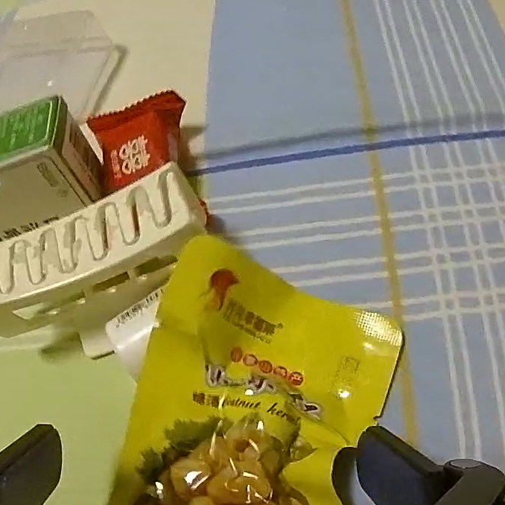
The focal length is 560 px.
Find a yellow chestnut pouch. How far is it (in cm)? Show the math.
Pixel: (262, 378)
Edge pixels: (134, 396), (342, 449)
Apparent size = sqrt((342 - 134)^2 + (449 - 396)^2) = 215 px
Physical size: about 6.6 cm
Distance from the camera = focal length * physical size / apparent size = 560 * 6.6 / 215 = 17.2 cm
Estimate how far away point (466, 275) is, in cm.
18.2
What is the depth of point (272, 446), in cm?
16.1
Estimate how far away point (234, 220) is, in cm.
21.7
